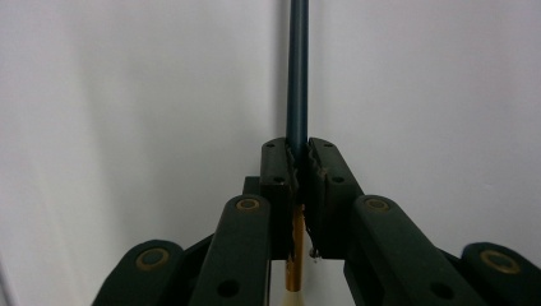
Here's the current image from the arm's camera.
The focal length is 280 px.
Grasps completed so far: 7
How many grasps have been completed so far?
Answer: 7 grasps
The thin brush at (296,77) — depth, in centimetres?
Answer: 9.6 centimeters
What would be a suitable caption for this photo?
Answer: A black robotic gripper holds a thin, brush-like tool upright.
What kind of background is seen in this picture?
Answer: The background is a plain, pale grey or white surface.
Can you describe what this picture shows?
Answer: Two black gripper fingers pinch a slender tool with a dark blue handle, a gold-coloured section and a pale tip, against a plain light background.
